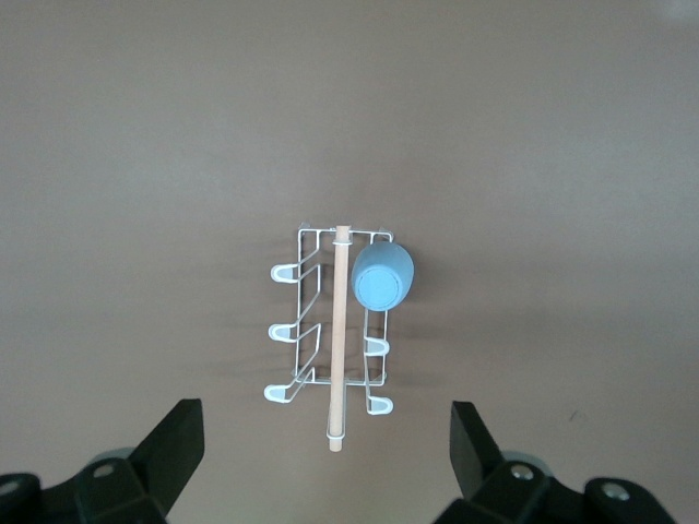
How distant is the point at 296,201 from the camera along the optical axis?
607 millimetres

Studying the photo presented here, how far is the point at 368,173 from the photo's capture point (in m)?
0.60

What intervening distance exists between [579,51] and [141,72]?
1.991 ft

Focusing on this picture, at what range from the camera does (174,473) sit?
129 millimetres

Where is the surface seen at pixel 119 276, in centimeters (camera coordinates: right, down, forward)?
(-34.5, 1.5, 62.2)

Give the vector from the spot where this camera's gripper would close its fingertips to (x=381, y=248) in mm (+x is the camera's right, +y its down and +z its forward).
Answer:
(44, -83, 326)

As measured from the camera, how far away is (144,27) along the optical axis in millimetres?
577

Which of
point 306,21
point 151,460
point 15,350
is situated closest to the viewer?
point 151,460

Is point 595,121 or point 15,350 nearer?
point 595,121

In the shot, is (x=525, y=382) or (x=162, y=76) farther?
(x=525, y=382)

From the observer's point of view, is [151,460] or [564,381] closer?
[151,460]

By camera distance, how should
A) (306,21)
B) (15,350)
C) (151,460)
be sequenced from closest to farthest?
(151,460)
(306,21)
(15,350)

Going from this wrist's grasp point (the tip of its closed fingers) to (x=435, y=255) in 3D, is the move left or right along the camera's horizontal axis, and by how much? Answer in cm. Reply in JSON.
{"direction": "right", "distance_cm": 13.0}

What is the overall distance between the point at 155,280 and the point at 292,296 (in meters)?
0.20

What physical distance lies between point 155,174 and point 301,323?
30.1cm

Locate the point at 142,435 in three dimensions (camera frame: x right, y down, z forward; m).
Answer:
(-0.328, 0.262, 0.654)

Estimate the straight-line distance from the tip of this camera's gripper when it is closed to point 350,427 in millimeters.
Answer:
521

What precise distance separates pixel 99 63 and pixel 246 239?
0.32m

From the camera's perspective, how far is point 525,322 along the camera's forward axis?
62.8cm

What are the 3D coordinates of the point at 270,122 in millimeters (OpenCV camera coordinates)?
(-116, -202, 593)

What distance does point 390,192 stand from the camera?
60.4 centimetres

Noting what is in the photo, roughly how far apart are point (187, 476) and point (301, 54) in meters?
0.57

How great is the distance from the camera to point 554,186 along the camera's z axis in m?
0.60

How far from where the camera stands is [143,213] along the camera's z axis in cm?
61.0

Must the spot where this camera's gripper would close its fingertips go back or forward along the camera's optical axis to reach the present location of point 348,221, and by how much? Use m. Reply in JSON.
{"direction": "forward", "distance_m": 0.446}

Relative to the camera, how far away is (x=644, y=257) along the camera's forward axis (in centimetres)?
61.4

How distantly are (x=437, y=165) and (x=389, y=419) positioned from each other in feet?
1.27
